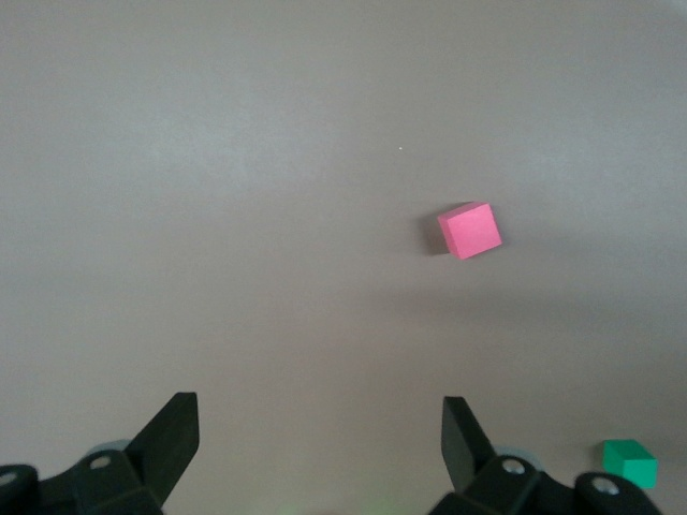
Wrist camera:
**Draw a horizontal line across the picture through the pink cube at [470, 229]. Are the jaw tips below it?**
yes

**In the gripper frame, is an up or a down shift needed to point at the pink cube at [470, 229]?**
up

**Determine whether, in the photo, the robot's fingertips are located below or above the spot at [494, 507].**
above

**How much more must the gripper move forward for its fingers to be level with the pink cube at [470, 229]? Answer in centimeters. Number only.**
40

